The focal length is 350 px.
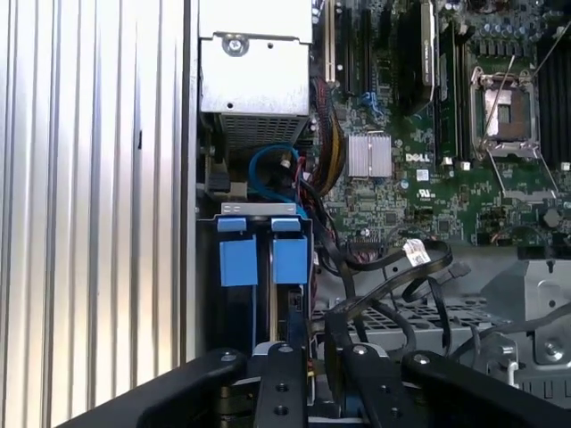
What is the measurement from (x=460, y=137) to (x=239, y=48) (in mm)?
263

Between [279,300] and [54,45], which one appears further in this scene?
[54,45]

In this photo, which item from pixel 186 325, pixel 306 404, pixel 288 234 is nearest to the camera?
pixel 306 404

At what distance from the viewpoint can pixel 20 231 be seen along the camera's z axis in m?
0.337

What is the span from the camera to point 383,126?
359mm

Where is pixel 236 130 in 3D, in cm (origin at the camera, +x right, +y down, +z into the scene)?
(-3.2, -5.7, 23.0)

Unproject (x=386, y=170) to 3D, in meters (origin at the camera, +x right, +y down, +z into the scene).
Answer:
(0.100, -0.047, 0.351)

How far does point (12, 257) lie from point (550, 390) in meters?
0.492

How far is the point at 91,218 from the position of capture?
1.137ft

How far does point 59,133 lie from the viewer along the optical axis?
13.62 inches

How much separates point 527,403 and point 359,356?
0.044 meters

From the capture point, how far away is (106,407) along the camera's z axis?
82 millimetres

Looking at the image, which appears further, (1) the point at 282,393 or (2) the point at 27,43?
(2) the point at 27,43

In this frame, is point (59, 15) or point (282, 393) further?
point (59, 15)

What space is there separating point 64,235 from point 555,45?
55.3 cm

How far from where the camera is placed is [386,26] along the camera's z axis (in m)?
0.364

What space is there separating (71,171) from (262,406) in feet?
1.138

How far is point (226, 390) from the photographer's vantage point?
0.100 metres

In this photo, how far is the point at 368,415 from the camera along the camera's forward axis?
79 millimetres

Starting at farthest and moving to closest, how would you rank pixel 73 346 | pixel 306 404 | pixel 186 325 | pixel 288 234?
pixel 73 346
pixel 288 234
pixel 186 325
pixel 306 404

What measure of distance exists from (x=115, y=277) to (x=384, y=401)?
0.327m

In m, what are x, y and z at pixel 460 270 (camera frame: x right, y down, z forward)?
(0.178, 0.053, 0.357)

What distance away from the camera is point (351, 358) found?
109 mm
